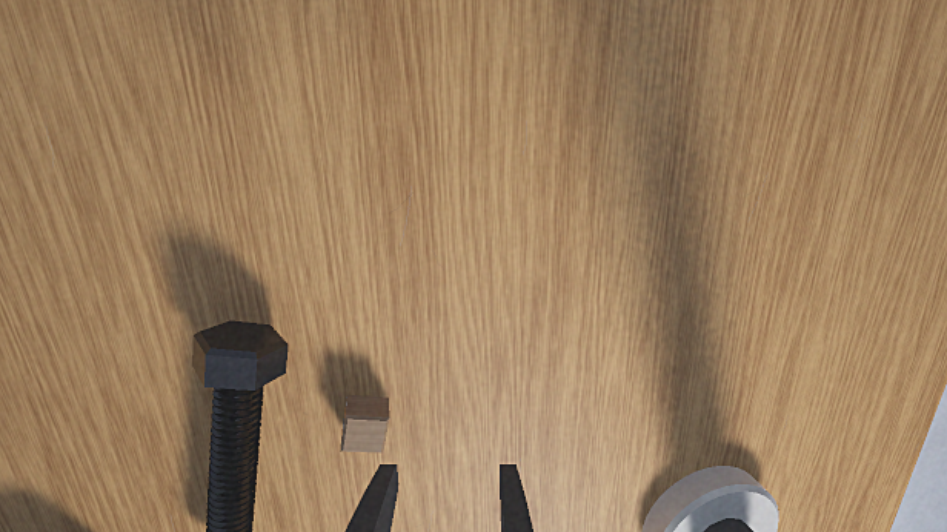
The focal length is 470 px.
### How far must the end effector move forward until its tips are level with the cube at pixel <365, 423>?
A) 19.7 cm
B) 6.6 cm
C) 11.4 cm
B

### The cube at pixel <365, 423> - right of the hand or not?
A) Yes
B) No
B

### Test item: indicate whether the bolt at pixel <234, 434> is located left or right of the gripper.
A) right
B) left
B

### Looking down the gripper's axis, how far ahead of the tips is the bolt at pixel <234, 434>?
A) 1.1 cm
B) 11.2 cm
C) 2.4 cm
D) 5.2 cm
D

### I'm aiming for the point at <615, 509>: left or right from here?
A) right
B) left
A

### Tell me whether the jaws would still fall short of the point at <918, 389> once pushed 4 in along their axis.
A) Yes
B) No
A

